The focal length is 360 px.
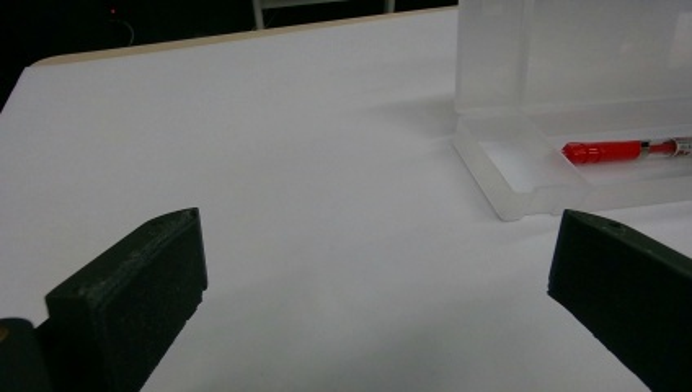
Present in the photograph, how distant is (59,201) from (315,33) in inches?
11.36

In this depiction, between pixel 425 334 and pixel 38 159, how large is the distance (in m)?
0.26

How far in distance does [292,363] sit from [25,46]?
1626mm

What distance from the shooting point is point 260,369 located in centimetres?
13.3

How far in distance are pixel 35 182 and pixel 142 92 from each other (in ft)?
0.37

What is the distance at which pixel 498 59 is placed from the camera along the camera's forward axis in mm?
212

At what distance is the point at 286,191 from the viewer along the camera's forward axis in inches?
8.05

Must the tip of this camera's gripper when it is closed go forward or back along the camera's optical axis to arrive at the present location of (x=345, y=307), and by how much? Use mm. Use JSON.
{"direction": "forward", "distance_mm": 38}

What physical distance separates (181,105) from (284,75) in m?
0.09

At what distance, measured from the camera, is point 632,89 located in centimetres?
23.7

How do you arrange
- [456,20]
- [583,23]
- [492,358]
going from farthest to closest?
[456,20] > [583,23] > [492,358]

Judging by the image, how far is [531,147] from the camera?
0.22m

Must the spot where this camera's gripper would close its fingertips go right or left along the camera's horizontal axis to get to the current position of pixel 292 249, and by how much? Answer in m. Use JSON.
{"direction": "left", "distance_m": 0.036}

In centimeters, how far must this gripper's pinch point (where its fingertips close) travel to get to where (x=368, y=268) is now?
5.8

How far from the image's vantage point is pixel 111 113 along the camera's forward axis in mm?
272

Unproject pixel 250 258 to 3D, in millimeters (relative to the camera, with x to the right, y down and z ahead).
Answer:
(-46, 30, 171)

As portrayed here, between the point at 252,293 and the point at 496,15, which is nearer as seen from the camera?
the point at 252,293

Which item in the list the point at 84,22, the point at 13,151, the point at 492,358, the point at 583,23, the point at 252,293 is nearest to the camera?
the point at 492,358

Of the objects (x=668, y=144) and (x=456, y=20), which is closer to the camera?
(x=668, y=144)

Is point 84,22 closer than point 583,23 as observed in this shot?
No

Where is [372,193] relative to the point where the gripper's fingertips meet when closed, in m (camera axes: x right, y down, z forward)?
(0.006, -0.009, 0.089)

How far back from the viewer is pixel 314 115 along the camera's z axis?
26.4 centimetres

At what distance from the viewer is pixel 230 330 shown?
0.14 meters

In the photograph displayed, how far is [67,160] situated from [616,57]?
1.186 ft

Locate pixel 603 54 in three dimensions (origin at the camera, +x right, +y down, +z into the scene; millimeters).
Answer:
(163, -90, 223)

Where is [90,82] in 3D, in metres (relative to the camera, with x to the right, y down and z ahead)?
(-0.225, -0.100, 0.309)

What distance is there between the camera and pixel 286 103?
27.7 cm
